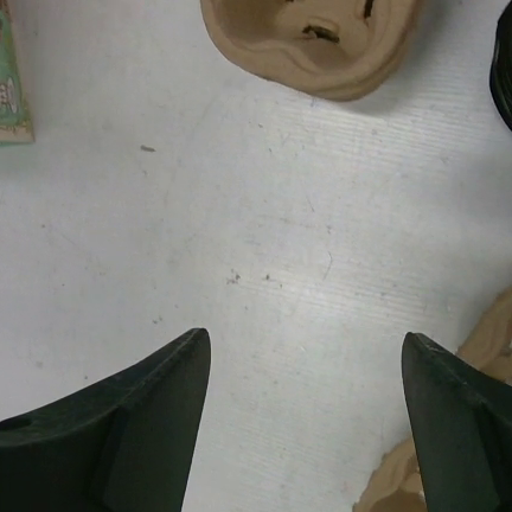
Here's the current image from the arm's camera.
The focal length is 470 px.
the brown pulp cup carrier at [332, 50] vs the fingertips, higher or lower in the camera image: higher
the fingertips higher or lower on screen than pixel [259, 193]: lower
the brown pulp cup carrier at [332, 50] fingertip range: 6.7 inches
